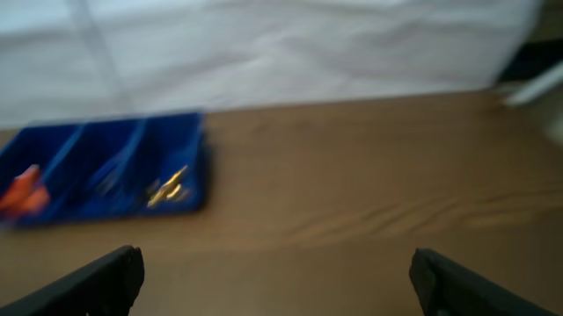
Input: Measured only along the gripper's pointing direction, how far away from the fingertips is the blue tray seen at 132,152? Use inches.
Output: 11.0 in
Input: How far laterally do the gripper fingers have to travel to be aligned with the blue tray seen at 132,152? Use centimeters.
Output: 21.1 cm left
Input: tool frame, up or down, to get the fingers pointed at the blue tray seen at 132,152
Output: down
